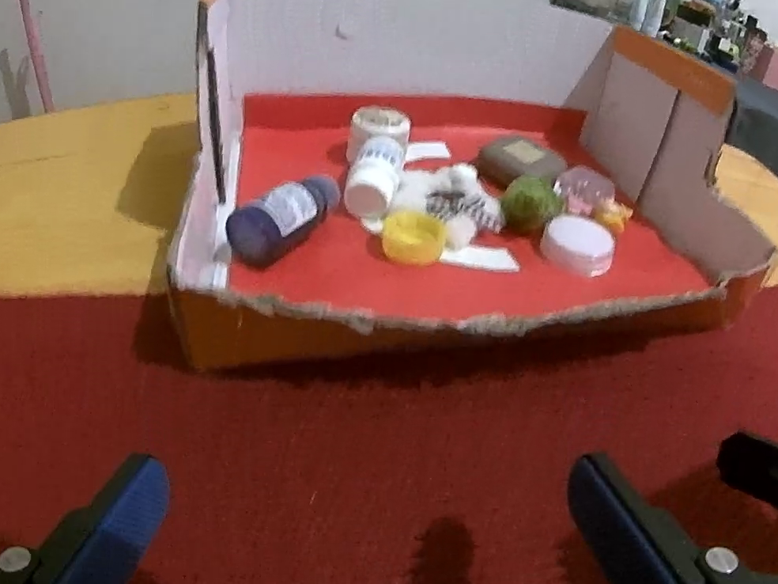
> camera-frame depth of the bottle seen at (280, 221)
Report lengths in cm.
20.0cm
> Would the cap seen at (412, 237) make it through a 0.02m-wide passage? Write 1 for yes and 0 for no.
0
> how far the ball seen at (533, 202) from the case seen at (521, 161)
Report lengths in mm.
58mm
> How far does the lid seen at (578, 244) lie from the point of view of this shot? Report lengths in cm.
22.5cm
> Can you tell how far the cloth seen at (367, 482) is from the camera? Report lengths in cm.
14.9cm
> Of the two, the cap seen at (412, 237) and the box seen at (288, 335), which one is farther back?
the cap
